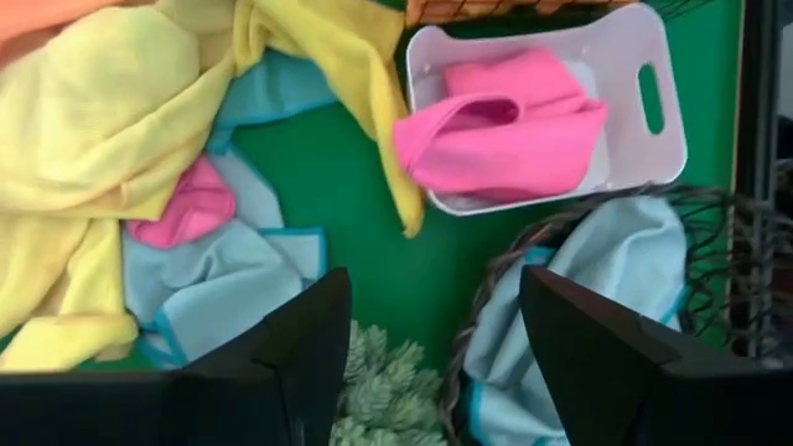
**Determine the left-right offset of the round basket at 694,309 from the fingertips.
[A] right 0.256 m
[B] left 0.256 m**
A

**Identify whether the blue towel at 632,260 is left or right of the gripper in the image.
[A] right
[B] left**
A

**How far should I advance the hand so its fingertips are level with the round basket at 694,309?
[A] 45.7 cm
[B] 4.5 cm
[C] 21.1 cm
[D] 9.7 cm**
C

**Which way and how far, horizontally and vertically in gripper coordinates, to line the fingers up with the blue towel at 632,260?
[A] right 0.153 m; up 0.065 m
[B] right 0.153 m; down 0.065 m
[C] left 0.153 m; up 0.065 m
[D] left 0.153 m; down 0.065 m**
B

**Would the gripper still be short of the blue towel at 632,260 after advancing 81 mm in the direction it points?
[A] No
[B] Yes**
B

